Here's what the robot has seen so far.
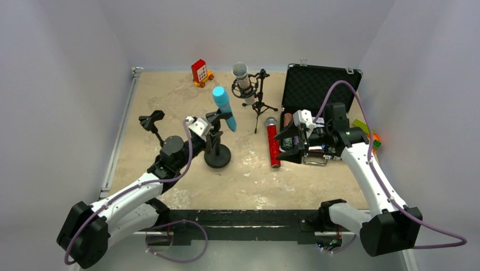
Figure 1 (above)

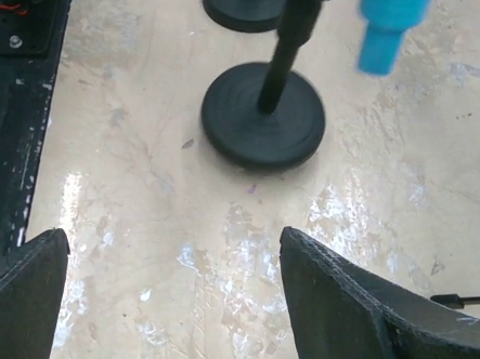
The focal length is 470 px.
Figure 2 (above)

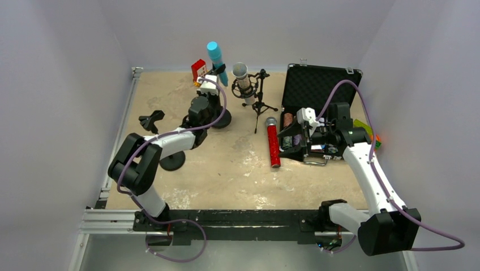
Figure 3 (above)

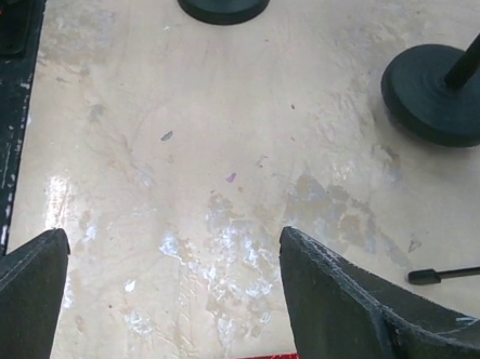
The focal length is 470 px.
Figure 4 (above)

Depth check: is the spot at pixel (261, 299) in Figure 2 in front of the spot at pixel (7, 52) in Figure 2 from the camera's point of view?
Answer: Yes.
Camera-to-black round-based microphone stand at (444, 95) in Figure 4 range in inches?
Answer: The black round-based microphone stand at (444, 95) in Figure 4 is at a depth of 17.8 inches.
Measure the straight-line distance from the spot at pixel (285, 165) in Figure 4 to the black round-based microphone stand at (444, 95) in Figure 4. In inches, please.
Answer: The actual distance between the spot at pixel (285, 165) in Figure 4 and the black round-based microphone stand at (444, 95) in Figure 4 is close to 6.1 inches.
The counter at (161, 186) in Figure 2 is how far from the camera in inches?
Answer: The counter at (161, 186) in Figure 2 appears at a camera distance of 16.6 inches.
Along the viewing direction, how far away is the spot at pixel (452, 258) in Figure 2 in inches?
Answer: Along the camera's viewing axis, the spot at pixel (452, 258) in Figure 2 is 16.3 inches out.
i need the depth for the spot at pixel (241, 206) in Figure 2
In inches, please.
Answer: The spot at pixel (241, 206) in Figure 2 is at a depth of 16.5 inches.
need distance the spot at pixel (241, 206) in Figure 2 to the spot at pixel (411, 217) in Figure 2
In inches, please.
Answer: The vector from the spot at pixel (241, 206) in Figure 2 to the spot at pixel (411, 217) in Figure 2 has a length of 5.8 inches.
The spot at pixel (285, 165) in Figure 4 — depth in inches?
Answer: The distance between the lens and the spot at pixel (285, 165) in Figure 4 is 17.5 inches.
